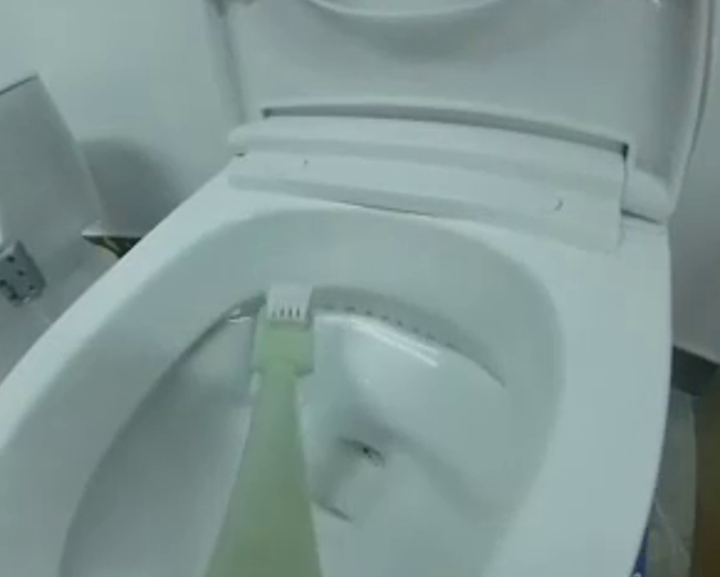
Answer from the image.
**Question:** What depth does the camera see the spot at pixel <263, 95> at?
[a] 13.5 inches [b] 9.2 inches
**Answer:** [a]

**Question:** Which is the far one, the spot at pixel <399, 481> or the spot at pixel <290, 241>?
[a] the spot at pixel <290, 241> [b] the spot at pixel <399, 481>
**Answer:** [b]

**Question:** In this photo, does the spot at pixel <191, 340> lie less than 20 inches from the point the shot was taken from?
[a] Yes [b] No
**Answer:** [a]

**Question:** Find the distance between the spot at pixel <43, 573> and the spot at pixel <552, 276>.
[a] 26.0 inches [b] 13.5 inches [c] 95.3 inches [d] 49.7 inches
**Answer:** [b]

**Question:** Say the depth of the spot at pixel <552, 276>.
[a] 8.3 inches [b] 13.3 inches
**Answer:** [a]

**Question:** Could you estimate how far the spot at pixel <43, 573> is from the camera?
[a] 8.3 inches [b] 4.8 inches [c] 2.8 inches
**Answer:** [b]

